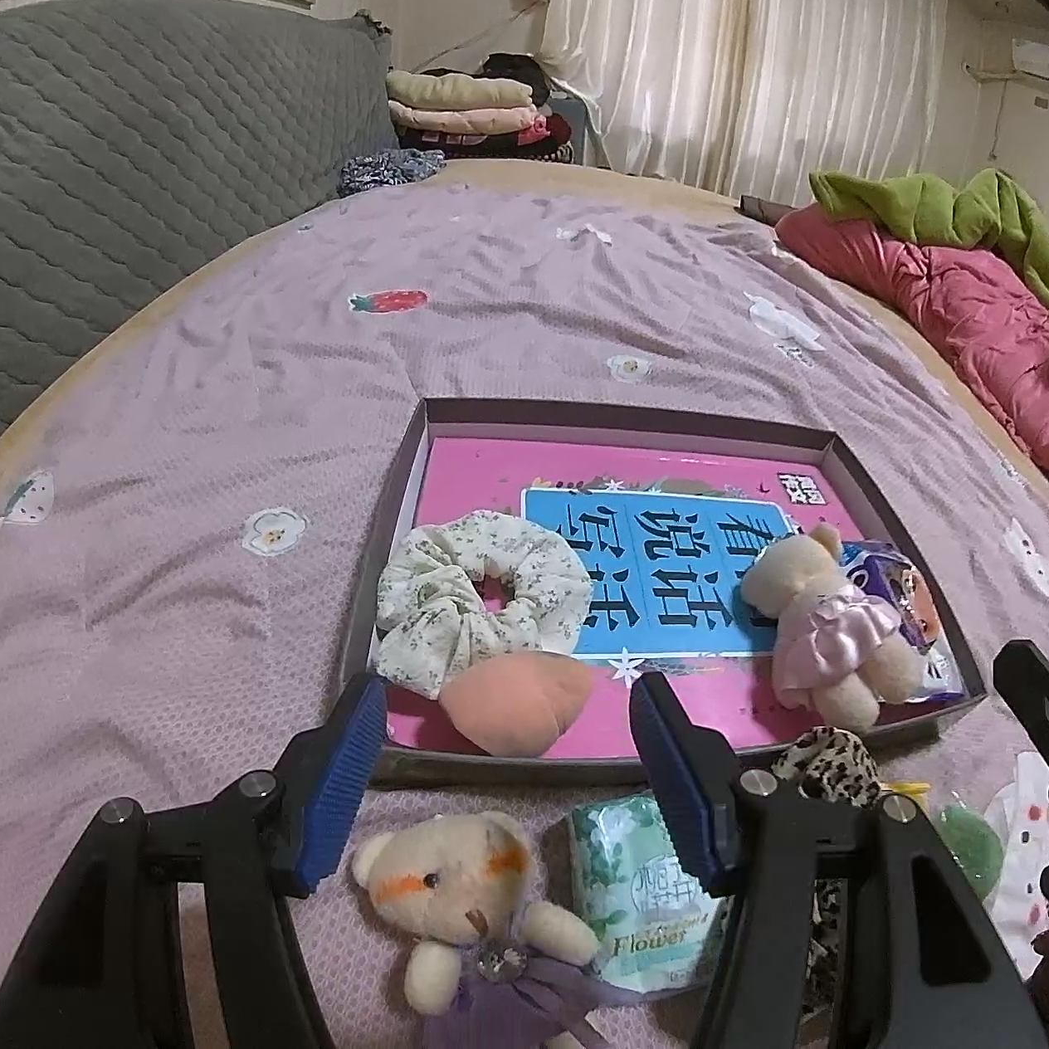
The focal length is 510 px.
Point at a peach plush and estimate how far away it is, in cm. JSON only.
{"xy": [518, 705], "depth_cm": 16.4}
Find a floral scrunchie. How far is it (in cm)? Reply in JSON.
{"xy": [468, 610], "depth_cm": 20.4}
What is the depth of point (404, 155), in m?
1.121
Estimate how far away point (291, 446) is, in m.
0.305
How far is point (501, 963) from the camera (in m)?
0.118
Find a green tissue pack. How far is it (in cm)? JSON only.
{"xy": [634, 884], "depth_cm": 13.9}
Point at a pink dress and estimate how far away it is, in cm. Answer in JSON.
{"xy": [825, 626], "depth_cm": 18.4}
